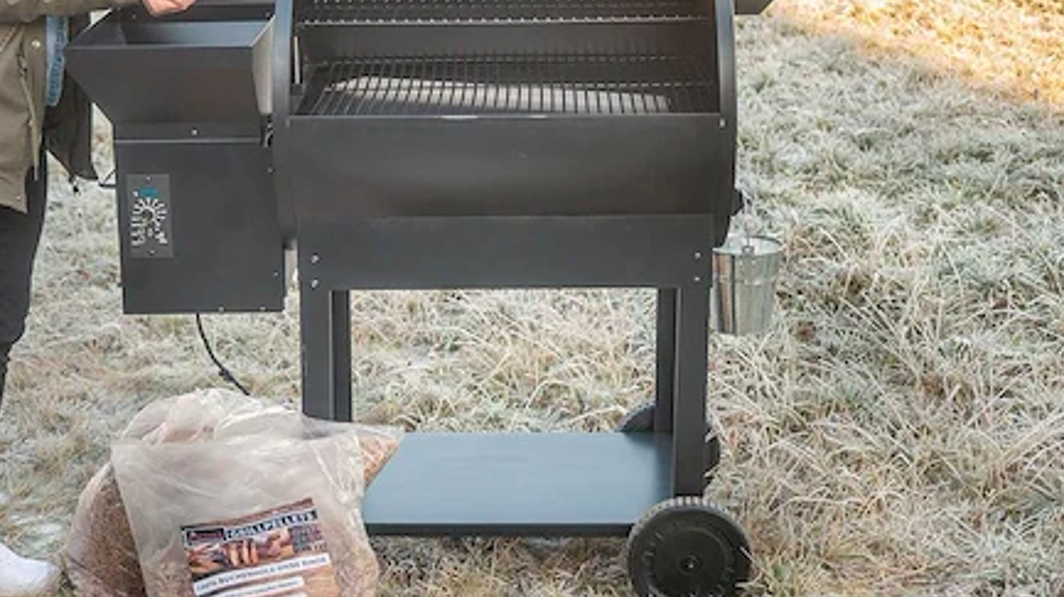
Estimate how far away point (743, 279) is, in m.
2.840
